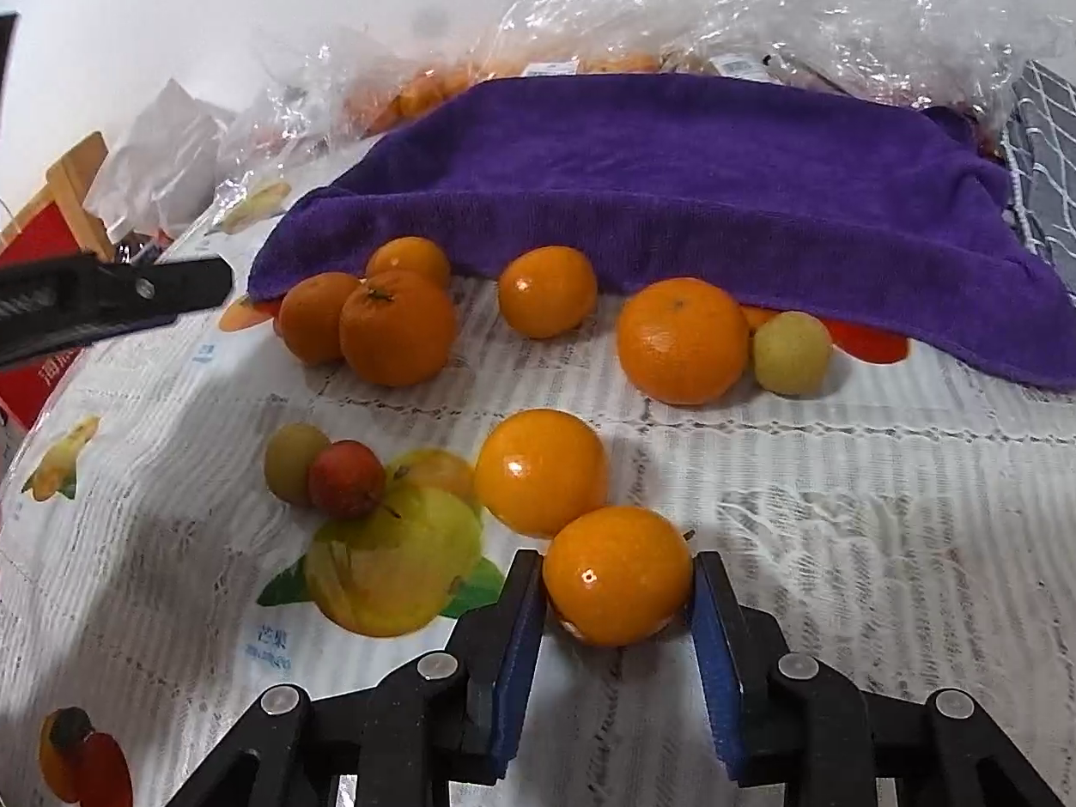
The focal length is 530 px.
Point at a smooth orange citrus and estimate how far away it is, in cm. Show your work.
Position in the image: (618, 569)
Endpoints: (556, 608), (683, 539)
Size in the image = sqrt((683 - 556)^2 + (608 - 539)^2) = 145 px
Actual size: about 3.0 cm
Depth = focal length * actual size / size in the image = 530 * 3.0 / 145 = 11.0 cm
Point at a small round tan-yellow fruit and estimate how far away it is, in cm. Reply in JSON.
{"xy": [790, 348], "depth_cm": 15.4}
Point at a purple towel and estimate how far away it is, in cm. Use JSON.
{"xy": [814, 202], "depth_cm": 24.2}
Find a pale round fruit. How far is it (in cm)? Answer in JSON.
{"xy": [289, 453], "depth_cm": 13.9}
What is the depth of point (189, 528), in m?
0.141
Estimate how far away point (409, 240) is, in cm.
19.5
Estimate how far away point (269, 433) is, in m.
0.169
